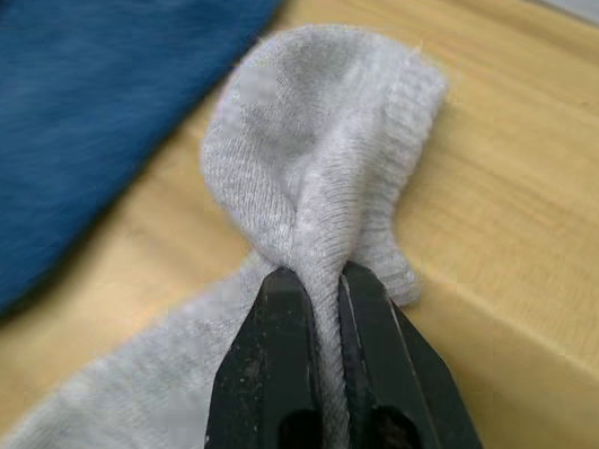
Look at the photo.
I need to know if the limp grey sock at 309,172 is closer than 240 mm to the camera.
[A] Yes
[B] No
[A]
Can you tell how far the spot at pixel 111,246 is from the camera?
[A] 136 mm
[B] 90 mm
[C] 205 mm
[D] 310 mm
[A]
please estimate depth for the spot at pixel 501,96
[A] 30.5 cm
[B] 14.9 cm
[B]
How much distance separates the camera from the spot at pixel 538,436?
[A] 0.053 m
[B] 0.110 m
[B]
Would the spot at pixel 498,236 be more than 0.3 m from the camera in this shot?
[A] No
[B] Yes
[A]
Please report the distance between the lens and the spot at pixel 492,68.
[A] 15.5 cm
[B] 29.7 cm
[A]
